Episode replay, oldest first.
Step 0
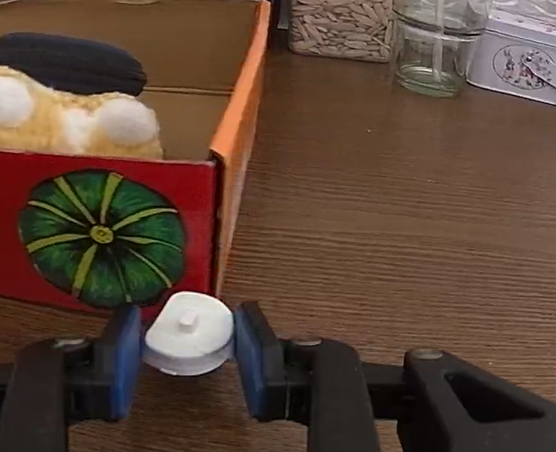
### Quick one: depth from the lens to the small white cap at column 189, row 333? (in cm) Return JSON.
{"answer_cm": 13.2}

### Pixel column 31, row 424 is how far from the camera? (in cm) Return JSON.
{"answer_cm": 6.4}

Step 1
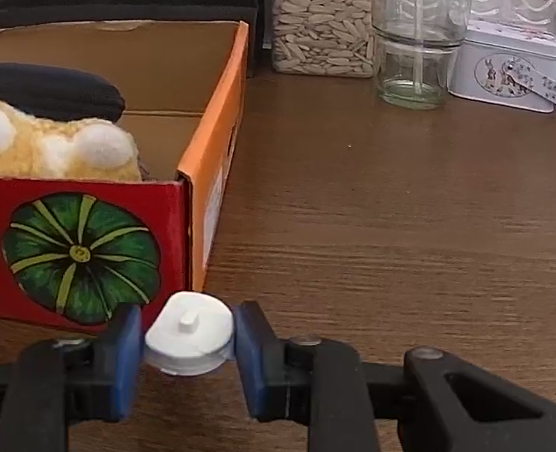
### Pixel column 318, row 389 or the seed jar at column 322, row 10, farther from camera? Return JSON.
{"answer": "seed jar at column 322, row 10"}

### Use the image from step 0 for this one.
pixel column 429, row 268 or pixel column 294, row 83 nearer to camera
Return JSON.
{"answer": "pixel column 429, row 268"}

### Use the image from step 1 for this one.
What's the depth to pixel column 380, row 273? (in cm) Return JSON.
{"answer_cm": 24.7}

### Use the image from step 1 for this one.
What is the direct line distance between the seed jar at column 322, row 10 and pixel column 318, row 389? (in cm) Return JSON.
{"answer_cm": 41.8}

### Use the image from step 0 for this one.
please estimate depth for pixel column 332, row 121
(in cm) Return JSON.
{"answer_cm": 35.8}

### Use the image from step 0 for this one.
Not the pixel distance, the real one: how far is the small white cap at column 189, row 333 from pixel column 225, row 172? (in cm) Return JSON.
{"answer_cm": 5.1}

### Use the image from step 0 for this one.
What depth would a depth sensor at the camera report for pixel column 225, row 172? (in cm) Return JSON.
{"answer_cm": 16.2}

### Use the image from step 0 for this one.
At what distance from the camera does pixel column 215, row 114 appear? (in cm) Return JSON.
{"answer_cm": 34.6}

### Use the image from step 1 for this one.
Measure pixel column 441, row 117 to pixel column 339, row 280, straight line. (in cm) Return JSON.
{"answer_cm": 22.5}

